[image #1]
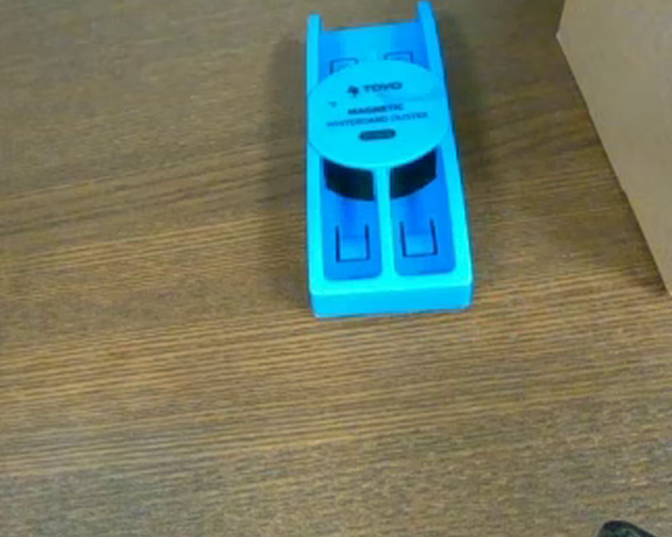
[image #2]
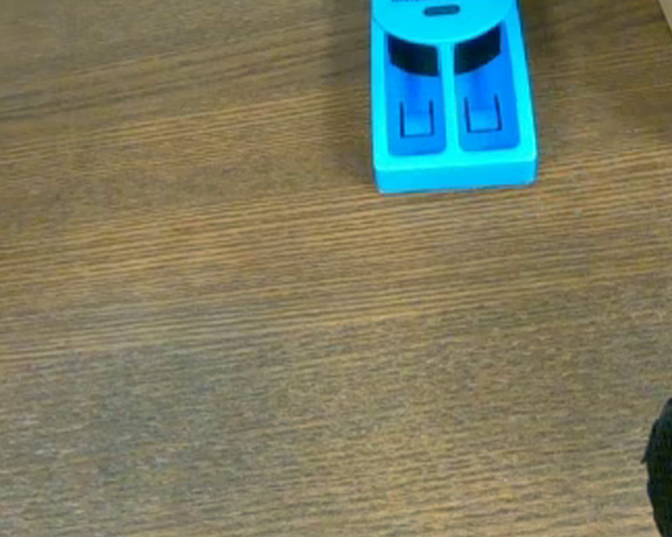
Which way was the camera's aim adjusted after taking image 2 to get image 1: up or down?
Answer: up
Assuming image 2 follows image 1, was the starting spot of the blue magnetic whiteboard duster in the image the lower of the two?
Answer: yes
